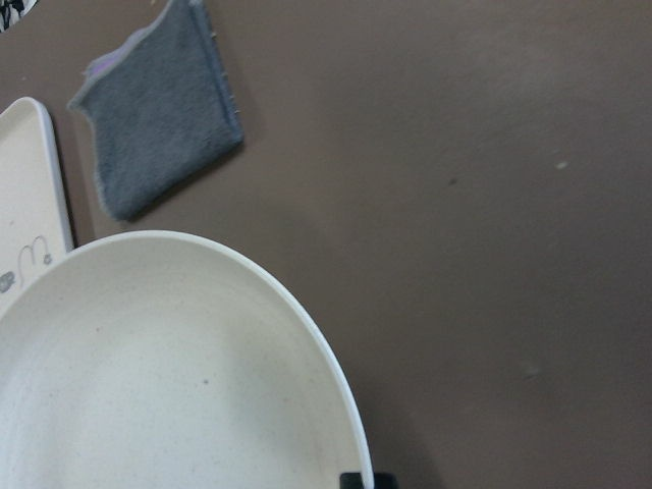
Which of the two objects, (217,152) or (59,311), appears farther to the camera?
(217,152)

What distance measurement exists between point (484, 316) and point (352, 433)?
0.09 meters

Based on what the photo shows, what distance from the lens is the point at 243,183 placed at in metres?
0.29

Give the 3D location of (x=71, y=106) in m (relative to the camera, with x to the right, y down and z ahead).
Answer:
(-0.201, -0.108, 0.370)

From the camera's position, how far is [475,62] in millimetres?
232

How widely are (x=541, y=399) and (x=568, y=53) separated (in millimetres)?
154

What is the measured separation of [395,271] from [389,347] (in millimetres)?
39

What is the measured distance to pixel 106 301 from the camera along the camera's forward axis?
8.51 inches

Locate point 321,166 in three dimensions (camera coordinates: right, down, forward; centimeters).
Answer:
(-0.3, -4.3, 26.8)

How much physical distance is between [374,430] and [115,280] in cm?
14.4

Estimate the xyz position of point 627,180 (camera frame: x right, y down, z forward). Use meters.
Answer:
(0.124, -0.026, 0.195)

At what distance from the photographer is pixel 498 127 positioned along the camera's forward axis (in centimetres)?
22.3

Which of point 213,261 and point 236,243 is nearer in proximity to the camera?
point 213,261

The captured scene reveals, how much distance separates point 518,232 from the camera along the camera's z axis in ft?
0.70

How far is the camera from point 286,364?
0.633 feet

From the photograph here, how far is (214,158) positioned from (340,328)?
136 mm

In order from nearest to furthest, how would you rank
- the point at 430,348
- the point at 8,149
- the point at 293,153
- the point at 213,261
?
the point at 213,261, the point at 430,348, the point at 293,153, the point at 8,149

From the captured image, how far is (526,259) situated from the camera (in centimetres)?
21.1

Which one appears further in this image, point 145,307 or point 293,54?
point 293,54

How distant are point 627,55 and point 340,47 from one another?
14.3 centimetres

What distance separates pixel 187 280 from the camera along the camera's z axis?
0.679 ft

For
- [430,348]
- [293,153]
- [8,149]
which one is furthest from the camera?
[8,149]

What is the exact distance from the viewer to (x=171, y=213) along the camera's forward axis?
321 millimetres
